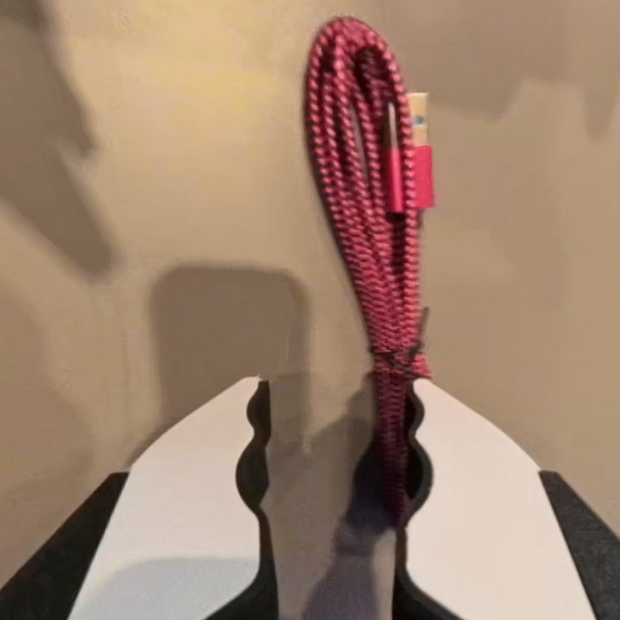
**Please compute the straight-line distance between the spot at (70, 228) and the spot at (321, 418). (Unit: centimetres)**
~9.6 cm.

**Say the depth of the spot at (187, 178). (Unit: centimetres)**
~14.9 cm.

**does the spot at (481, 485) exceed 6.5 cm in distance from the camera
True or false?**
True.

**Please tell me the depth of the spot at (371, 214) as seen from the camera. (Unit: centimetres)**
~15.0 cm.

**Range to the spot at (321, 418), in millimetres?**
~170 mm.

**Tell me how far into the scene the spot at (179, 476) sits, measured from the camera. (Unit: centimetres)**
~8.9 cm.

